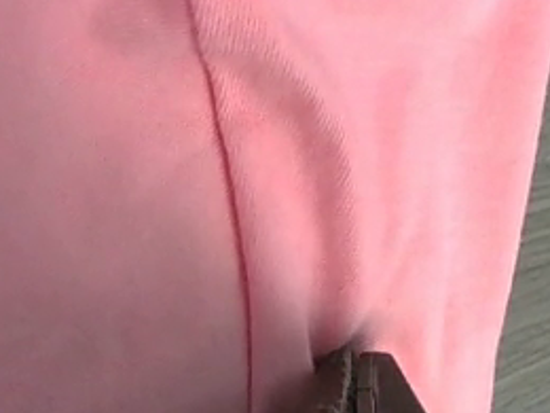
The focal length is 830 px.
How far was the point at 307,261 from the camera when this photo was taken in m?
0.13

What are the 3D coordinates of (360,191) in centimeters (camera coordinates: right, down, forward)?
(1.4, -0.2, 13.3)

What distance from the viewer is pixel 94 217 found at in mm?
111

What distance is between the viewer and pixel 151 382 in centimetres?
12.2

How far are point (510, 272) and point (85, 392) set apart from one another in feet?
0.30

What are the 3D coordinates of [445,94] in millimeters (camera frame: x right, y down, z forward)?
(30, -19, 143)

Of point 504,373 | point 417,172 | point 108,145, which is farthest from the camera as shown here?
point 504,373

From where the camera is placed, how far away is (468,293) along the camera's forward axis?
159 mm

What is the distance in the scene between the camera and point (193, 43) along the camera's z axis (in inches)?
4.48

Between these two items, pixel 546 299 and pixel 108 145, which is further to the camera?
pixel 546 299

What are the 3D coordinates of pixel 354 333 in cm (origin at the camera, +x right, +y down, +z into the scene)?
(1.4, 2.2, 14.0)

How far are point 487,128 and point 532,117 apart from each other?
1.4cm

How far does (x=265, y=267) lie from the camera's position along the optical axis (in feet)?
0.42

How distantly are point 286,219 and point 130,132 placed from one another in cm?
2.9

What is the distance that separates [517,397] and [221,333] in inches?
4.16

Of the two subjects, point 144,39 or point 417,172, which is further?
point 417,172

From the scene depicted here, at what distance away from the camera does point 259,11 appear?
0.12m

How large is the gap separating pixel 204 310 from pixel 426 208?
45mm

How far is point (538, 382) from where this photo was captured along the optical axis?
0.21 meters

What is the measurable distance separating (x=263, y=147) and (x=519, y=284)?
9.3 cm

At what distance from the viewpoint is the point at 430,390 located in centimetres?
15.8

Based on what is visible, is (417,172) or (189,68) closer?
(189,68)

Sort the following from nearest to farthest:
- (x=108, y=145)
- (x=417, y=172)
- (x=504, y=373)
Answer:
(x=108, y=145)
(x=417, y=172)
(x=504, y=373)
